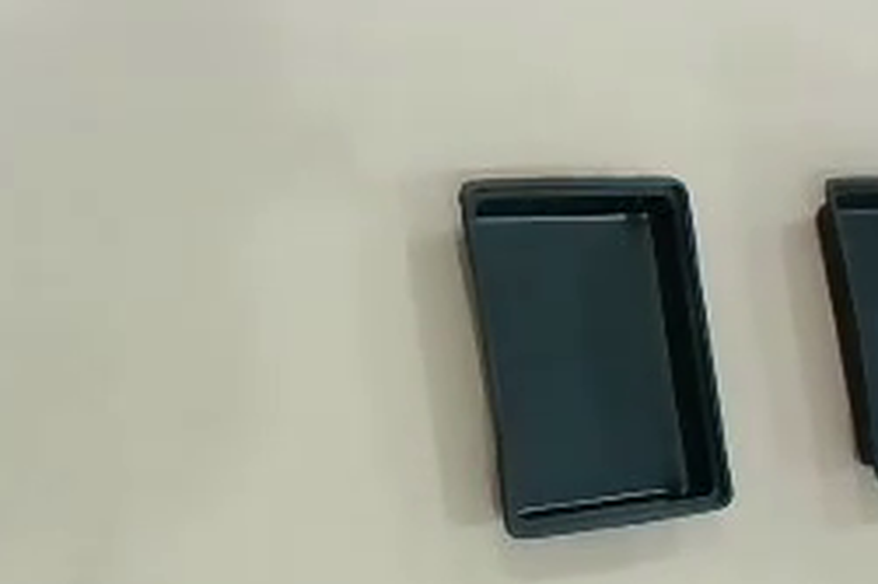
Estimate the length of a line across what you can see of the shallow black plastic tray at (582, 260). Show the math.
Physical span ~ 12.7 cm
Edges: (484, 363), (703, 333)
Apparent span = sqrt((703 - 484)**2 + (363 - 333)**2) = 221 px
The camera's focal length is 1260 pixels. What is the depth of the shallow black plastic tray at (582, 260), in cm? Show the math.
Depth = focal length * physical span / apparent span = 1260 * 12.7 / 221 = 72.4 cm
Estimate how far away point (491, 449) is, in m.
0.67
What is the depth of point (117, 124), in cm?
60.4
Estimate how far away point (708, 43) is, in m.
0.74
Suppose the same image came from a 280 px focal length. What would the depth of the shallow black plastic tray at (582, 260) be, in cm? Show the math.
Depth = focal length * physical span / apparent span = 280 * 12.7 / 221 = 16.1 cm
